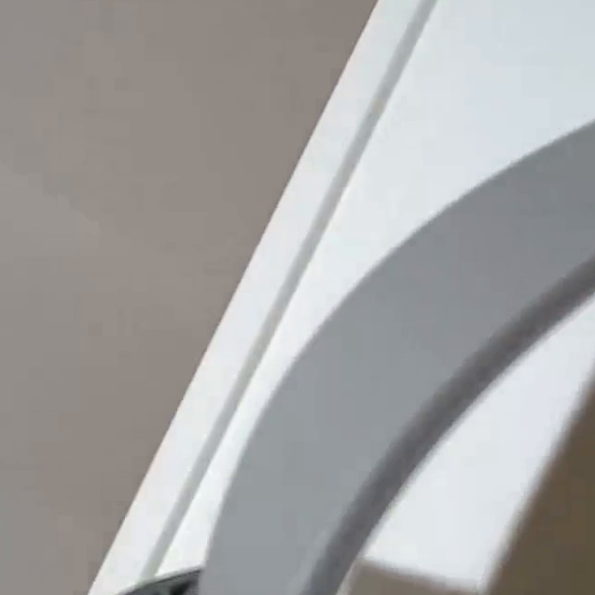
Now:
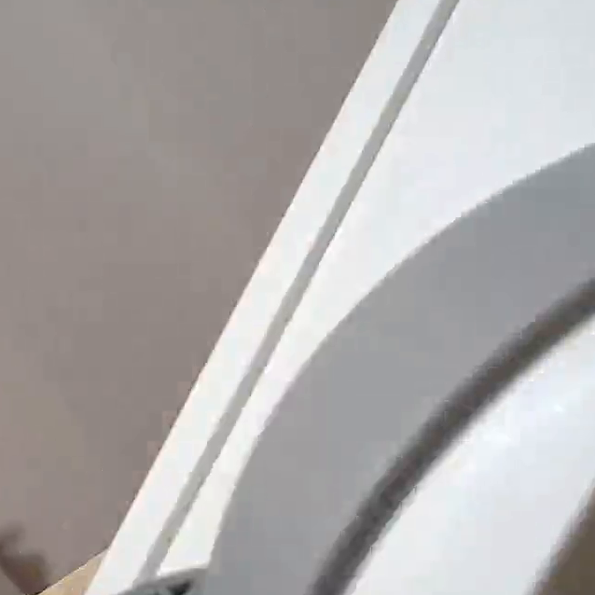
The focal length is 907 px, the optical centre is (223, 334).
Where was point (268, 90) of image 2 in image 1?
[153, 123]
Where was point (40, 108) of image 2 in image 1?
out of view
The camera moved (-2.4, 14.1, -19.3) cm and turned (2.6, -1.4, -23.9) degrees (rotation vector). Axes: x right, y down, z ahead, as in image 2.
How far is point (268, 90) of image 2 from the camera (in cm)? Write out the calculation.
In image 1: (153, 123)
Lens distortion: small
Without the rotation = (153, 123) rotated by (-2.6, 1.4, 23.9) degrees = (257, 159)
Disparity in y = 159 − 90 = 69 px
Pixels from centre = 159 − 334 = -175 px
Depth = (focal length × move down − pixels from centre × move ahead) ÷ disparity = (907 × 14.1 − (-175) × (-19.3)) ÷ 69 = (12788.7 − 3377.5) ÷ 69 = 9411.2 ÷ 69 = 136.4 cm
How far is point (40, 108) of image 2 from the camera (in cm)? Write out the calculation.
In image 1: out of view, so can't triangulate
Depth by eye ≈ 150.5 cm
